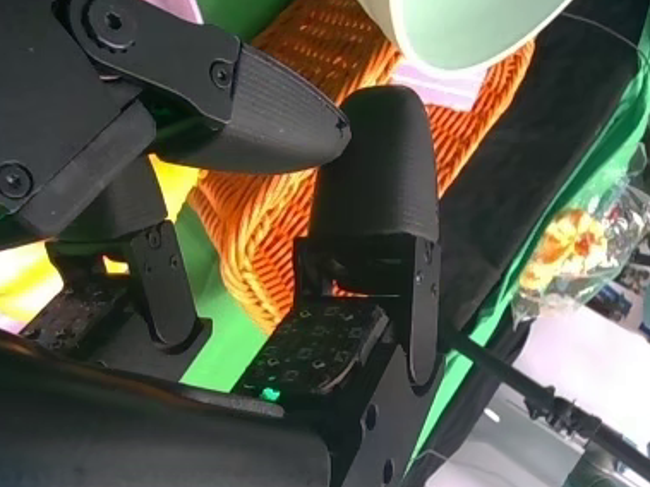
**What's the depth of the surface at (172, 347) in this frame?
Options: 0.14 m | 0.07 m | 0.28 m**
0.14 m

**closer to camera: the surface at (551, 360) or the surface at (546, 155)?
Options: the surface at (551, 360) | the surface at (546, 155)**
the surface at (546, 155)

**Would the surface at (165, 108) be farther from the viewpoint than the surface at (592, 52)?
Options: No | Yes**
No

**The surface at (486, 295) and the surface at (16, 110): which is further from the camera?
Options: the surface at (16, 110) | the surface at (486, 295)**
the surface at (486, 295)

